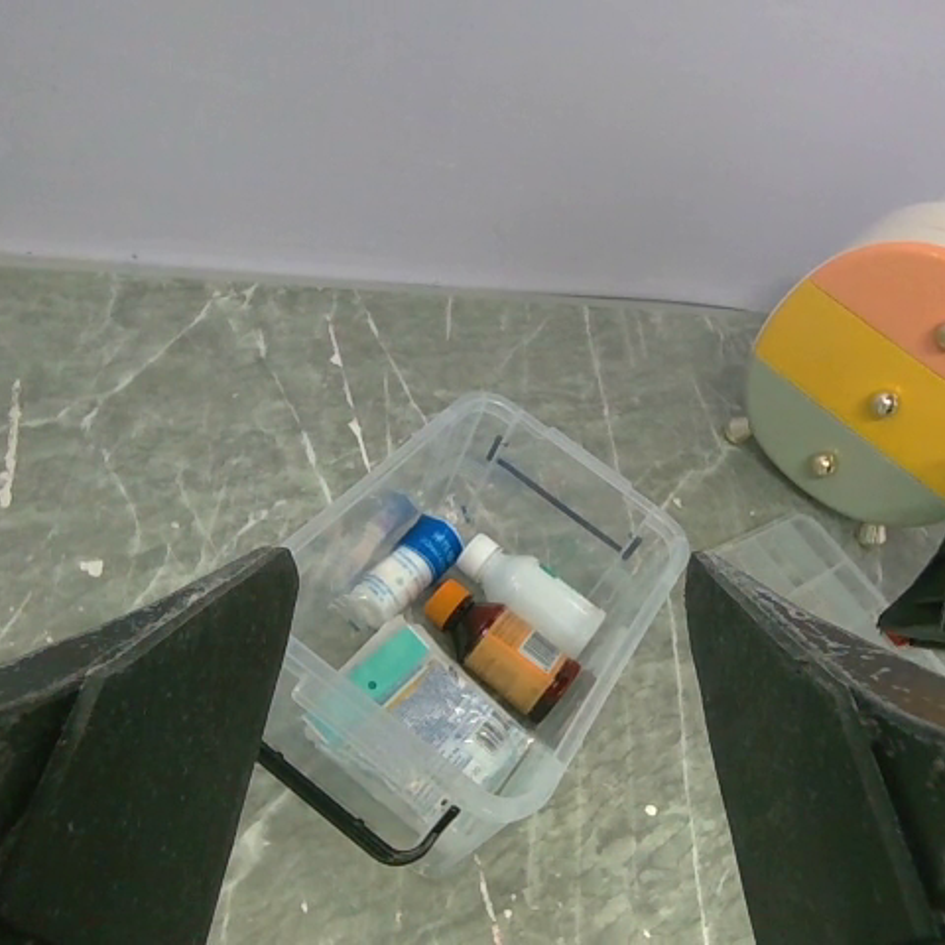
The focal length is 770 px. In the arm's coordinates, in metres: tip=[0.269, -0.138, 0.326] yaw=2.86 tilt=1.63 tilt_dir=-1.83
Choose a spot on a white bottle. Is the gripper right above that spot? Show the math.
White bottle: pixel (516, 581)
Going straight down, the gripper lands at: (291, 943)
Error right in the picture ≈ 0.093 m
Error up in the picture ≈ 0.203 m
Picture right, in the arm's axes = (cos(yaw), sin(yaw)) = (cos(2.86), sin(2.86)) = (-0.961, 0.278)
Picture up, in the arm's axes = (-sin(yaw), cos(yaw)) = (-0.278, -0.961)
Move = error right * picture right + error up * picture up = 0.093 * (-0.961, 0.278) + 0.203 * (-0.278, -0.961) = (-0.146, -0.169) m
New position = tip + move = (0.269, -0.138) + (-0.146, -0.169) = (0.123, -0.307) m
Distance to move = sqrt((-0.146)^2 + (-0.169)^2) = 0.223 m
Lined up (within 0.02 m)? 0.223 >= 0.02, so no
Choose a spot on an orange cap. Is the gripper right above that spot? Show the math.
Orange cap: pixel (447, 599)
Going straight down, the gripper lands at: (291, 943)
Error right in the picture ≈ 0.051 m
Error up in the picture ≈ 0.182 m
Picture right, in the arm's axes = (cos(yaw), sin(yaw)) = (cos(2.86), sin(2.86)) = (-0.961, 0.278)
Picture up, in the arm's axes = (-sin(yaw), cos(yaw)) = (-0.278, -0.961)
Move = error right * picture right + error up * picture up = 0.051 * (-0.961, 0.278) + 0.182 * (-0.278, -0.961) = (-0.100, -0.161) m
New position = tip + move = (0.269, -0.138) + (-0.100, -0.161) = (0.169, -0.299) m
Distance to move = sqrt((-0.100)^2 + (-0.161)^2) = 0.190 m
Lined up (within 0.02 m)? 0.190 >= 0.02, so no
